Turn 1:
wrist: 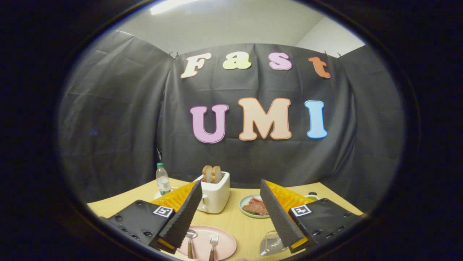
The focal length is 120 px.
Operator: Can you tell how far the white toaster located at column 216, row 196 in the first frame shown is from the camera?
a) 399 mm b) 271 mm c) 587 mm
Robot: a
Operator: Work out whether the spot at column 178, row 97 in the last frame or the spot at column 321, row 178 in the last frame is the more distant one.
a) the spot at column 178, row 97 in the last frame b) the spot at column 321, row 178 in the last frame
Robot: a
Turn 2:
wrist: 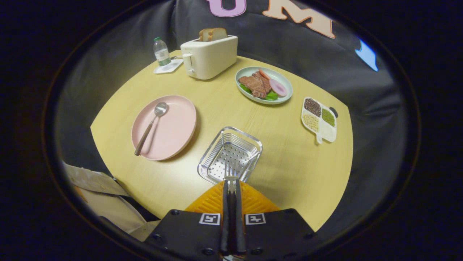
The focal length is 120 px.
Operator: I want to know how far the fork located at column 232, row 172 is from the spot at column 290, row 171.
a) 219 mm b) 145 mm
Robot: b
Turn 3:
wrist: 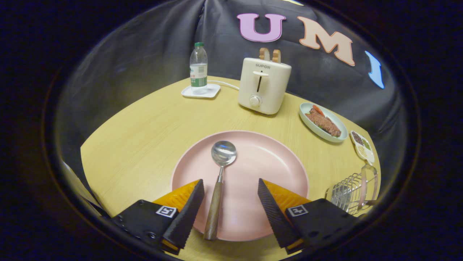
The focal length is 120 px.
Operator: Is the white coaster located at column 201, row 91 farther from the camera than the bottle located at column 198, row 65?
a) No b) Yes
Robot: b
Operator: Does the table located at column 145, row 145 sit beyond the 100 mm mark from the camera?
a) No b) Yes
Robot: b
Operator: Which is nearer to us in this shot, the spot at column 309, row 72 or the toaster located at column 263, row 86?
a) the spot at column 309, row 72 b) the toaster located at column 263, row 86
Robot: b
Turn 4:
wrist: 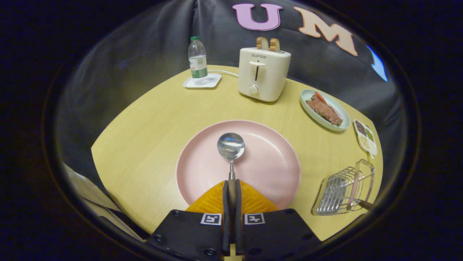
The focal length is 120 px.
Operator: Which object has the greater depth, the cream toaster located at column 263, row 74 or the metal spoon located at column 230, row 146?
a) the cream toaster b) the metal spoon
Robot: a
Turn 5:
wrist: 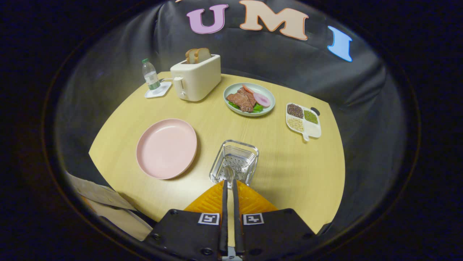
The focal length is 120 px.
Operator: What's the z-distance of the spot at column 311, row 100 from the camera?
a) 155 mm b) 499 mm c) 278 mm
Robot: b
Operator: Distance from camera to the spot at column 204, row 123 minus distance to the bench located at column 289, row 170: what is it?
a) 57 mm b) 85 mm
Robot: b
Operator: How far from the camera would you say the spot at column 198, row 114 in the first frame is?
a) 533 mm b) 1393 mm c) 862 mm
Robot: c
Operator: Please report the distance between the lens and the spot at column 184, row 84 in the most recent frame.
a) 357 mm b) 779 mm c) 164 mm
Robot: a
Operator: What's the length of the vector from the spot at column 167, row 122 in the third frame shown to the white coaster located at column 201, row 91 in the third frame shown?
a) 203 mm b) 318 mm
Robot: a
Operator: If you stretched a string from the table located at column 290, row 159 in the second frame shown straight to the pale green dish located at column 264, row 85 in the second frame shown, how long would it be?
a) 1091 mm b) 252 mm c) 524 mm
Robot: b
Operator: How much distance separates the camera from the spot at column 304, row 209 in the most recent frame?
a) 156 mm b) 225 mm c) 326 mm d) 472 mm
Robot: b
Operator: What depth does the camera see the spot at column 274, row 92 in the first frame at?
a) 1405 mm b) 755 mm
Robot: b
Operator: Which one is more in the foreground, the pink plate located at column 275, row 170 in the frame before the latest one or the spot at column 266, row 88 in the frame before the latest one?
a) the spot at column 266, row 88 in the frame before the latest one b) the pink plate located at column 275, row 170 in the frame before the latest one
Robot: b
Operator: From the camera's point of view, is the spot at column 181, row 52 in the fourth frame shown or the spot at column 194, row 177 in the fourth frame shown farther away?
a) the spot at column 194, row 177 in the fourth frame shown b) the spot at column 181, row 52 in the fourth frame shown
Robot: b
